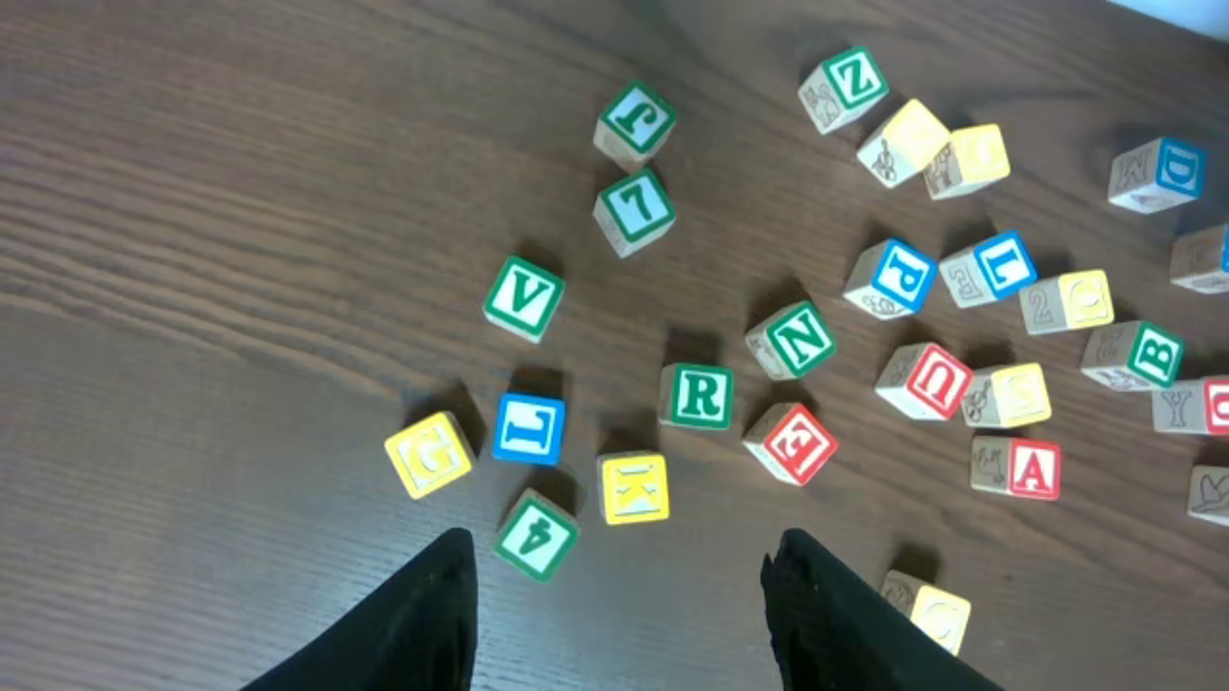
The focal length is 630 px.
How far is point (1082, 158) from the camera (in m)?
0.381
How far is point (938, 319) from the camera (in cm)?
35.6
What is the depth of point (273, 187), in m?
0.312
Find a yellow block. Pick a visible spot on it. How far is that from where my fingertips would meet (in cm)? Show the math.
Where the fingertips would meet: at (613, 566), depth ≈ 9.5 cm
Yellow block: at (429, 450), depth ≈ 28.2 cm
Forward = object depth - fingertip depth = 28.2 - 9.5 = 18.7 cm
Right of the fingertips ≈ -8.5 cm
Down from the fingertips ≈ 1.3 cm
Total distance = √(forward² + right² + down²) = √(18.7² + (-8.5)² + 1.3²) = 20.6 cm
